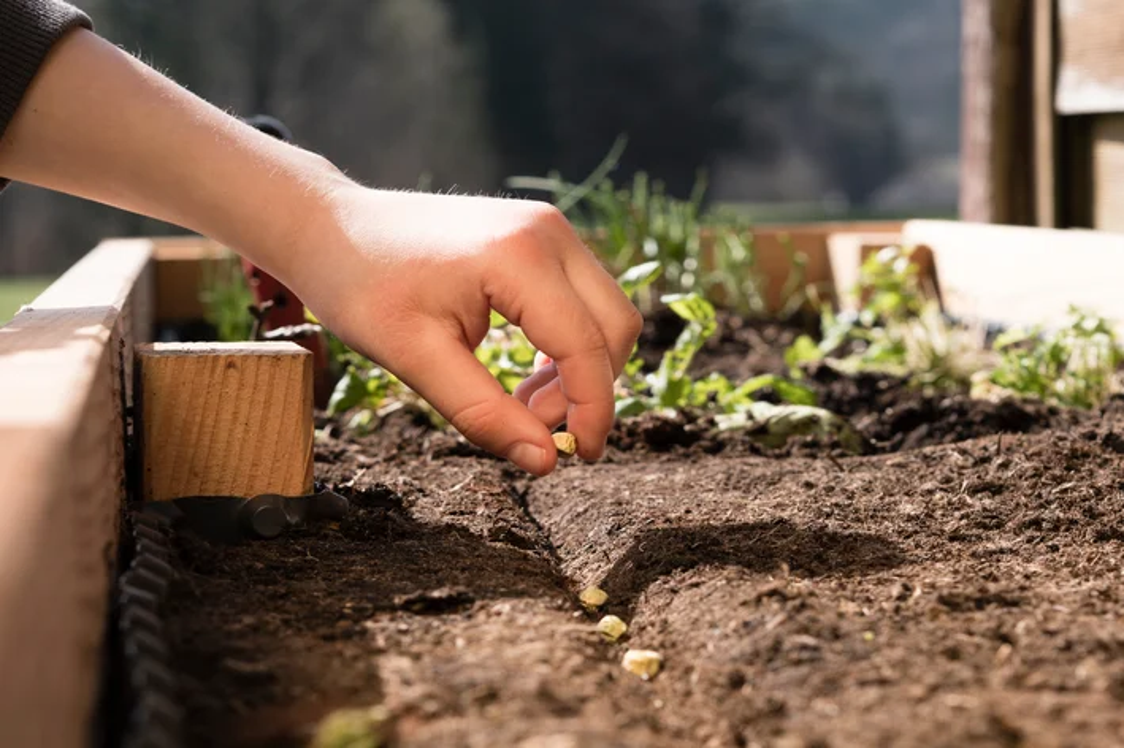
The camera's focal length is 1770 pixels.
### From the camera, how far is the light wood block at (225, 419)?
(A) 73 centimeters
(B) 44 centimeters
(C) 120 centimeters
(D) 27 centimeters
(A) 73 centimeters

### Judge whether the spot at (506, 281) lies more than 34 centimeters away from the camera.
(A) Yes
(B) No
(A) Yes

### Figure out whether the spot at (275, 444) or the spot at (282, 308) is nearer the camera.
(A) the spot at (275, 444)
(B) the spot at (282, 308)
(A) the spot at (275, 444)

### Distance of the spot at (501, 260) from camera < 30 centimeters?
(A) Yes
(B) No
(B) No

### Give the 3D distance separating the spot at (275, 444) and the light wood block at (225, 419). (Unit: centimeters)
2 centimeters

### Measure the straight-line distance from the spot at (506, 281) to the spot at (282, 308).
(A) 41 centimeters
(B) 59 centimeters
(A) 41 centimeters

